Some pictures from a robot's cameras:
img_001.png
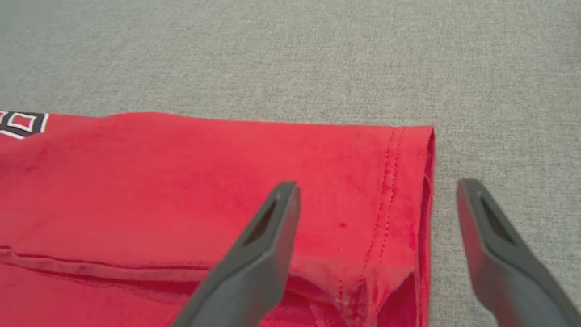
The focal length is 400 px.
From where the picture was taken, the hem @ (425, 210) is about 6 inches away.
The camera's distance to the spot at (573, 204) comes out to 6 inches.
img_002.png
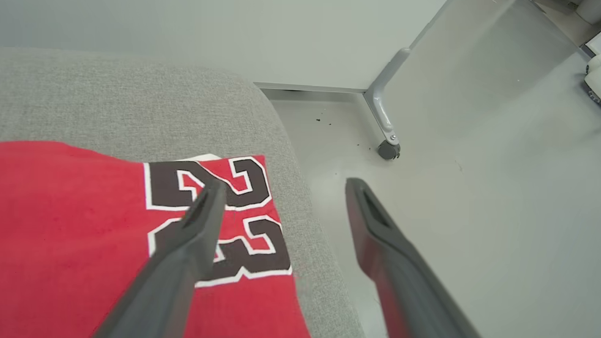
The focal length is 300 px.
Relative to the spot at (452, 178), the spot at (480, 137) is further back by 9 inches.
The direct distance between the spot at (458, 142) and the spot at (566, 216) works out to 19 inches.
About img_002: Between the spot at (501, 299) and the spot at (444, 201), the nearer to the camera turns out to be the spot at (501, 299).
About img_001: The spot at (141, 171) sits 8 inches from the camera.
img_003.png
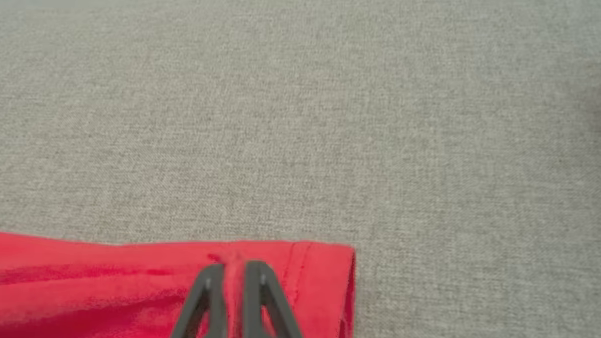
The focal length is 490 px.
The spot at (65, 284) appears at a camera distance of 5 inches.
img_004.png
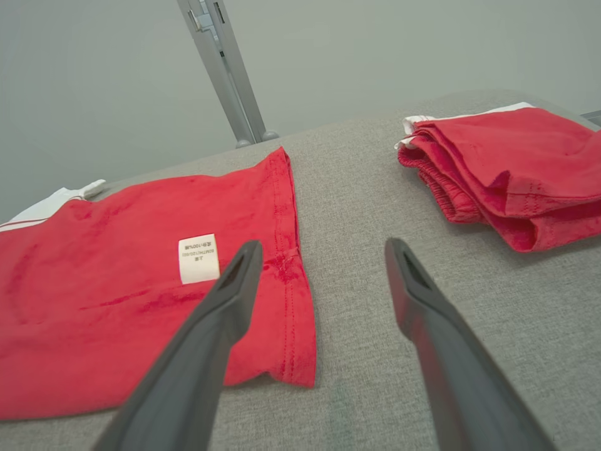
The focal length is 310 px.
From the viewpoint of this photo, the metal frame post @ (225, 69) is 24 inches away.
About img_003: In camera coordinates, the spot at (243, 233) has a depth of 7 inches.
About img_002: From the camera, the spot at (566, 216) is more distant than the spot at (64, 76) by 38 inches.
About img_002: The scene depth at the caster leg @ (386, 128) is 39 inches.
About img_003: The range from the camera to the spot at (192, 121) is 9 inches.
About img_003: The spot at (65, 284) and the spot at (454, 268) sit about 5 inches from each other.
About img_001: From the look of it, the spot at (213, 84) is 10 inches from the camera.
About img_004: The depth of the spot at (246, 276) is 4 inches.
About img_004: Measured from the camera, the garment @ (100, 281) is 10 inches away.
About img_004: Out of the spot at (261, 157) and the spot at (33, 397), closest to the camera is the spot at (33, 397).
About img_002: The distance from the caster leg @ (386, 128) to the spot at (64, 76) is 35 inches.
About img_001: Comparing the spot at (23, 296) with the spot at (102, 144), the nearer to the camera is the spot at (23, 296).
